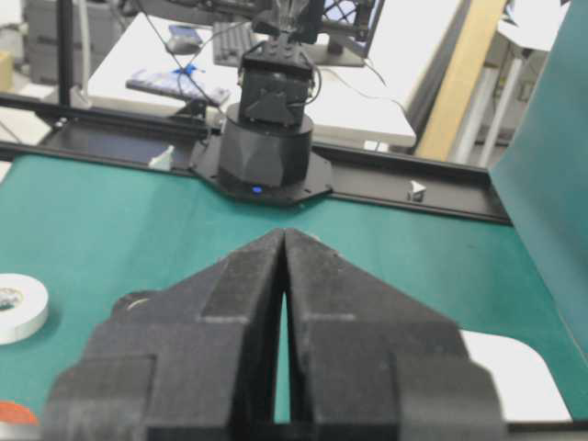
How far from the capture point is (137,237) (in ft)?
2.21

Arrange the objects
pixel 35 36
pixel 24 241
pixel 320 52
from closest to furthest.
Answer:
pixel 24 241, pixel 320 52, pixel 35 36

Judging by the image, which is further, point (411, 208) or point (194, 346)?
point (411, 208)

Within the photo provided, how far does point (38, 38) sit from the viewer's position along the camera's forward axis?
2739 mm

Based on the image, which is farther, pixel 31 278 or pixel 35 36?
pixel 35 36

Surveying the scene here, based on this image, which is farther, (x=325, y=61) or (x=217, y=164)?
(x=325, y=61)

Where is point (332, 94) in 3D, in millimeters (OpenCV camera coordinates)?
(105, -355, 1567)

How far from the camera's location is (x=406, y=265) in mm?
722

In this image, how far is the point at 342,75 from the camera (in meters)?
1.70

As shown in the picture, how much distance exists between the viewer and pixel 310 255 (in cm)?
12.7

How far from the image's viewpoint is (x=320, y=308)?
0.10m

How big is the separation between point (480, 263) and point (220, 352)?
2.369ft

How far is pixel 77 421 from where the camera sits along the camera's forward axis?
7.9 centimetres

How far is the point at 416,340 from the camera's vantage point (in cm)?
8.3

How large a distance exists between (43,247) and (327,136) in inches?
34.20

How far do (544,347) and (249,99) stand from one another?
0.45 meters

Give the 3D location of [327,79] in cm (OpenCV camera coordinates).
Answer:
(9.9, -42.1, 167.7)

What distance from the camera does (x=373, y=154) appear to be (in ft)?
3.16

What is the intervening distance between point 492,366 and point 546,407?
0.06 m

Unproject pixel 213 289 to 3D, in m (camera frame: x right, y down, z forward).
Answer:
(-0.014, 0.011, 0.105)

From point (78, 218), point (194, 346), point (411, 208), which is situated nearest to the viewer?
point (194, 346)
